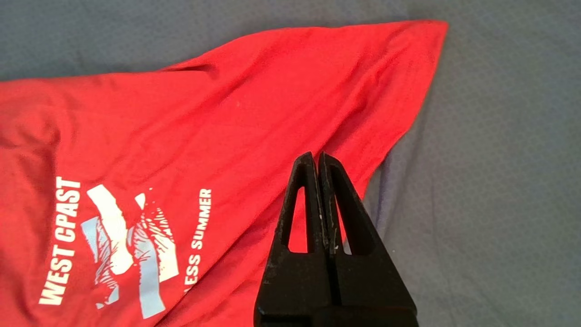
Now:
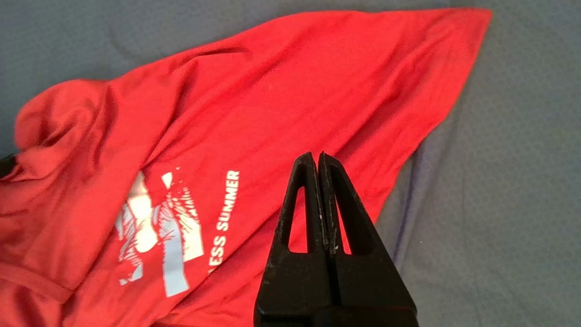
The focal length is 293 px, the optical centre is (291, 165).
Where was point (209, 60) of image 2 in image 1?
[176, 79]
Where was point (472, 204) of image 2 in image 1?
[442, 210]
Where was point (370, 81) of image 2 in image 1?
[335, 95]
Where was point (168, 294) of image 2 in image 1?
[144, 316]
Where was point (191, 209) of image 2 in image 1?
[166, 228]
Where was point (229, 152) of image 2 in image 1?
[200, 171]
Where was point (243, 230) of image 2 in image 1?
[217, 248]
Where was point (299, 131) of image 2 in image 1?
[268, 146]
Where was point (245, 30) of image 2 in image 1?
[211, 49]
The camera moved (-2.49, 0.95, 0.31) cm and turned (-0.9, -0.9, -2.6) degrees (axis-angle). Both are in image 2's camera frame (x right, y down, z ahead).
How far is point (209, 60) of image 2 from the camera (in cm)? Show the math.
Match in image 1: (176, 79)
Lens distortion: small
With the camera's turn undone = (176, 79) rotated by (0.9, 0.9, 2.6) degrees = (185, 69)
Disparity in x = 185 - 209 = -24 px
Pixels from centre = 185 - 291 = -106 px
Depth = (focal length * move right - pixels from centre * move ahead) / disparity = (293 * (-2.49) - (-106) * 0.31) / (-24) = (-729.57 - (-32.86)) / (-24) = -696.71 / (-24) = 29.0 cm
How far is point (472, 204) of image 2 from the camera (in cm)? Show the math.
Match in image 1: (442, 210)
Lens distortion: small
With the camera's turn undone = (442, 210) rotated by (0.9, 0.9, 2.6) degrees = (445, 213)
Disparity in x = 445 - 472 = -27 px
Pixels from centre = 445 - 291 = 154 px
Depth = (focal length * move right - pixels from centre * move ahead) / disparity = (293 * (-2.49) - 154 * 0.31) / (-27) = (-729.57 - 47.74) / (-27) = -777.31 / (-27) = 28.8 cm
